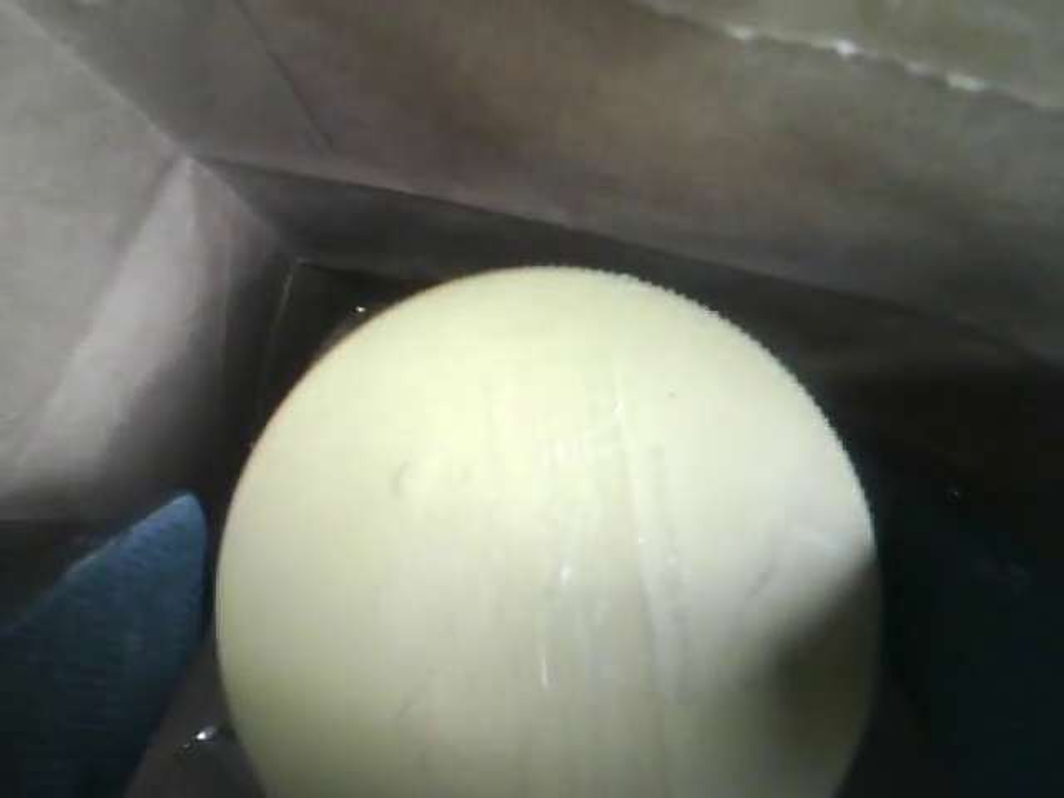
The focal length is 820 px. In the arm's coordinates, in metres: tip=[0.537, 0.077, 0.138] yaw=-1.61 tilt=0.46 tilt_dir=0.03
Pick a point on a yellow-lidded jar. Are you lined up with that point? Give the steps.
Yellow-lidded jar: pixel (549, 551)
Spot straight below the gripper: (540, 595)
Error right in the image ≈ 0.000 m
Error up in the image ≈ 0.013 m
Image right, in the arm's axes = (cos(yaw), sin(yaw)) = (cos(-1.61), sin(-1.61)) = (-0.039, -0.999)
Image up, in the arm's axes = (-sin(yaw), cos(yaw)) = (0.999, -0.039)
Move = error right × image right + error up × image up = 0.000 × (-0.039, -0.999) + 0.013 × (0.999, -0.039) = (0.013, -0.001) m
New position = tip + move = (0.537, 0.077) + (0.013, -0.001) = (0.550, 0.076) m
Length of the move = √(0.013² + (-0.001)²) = 0.013 m
Lined up (within 0.02 m)? 0.013 < 0.02, so yes
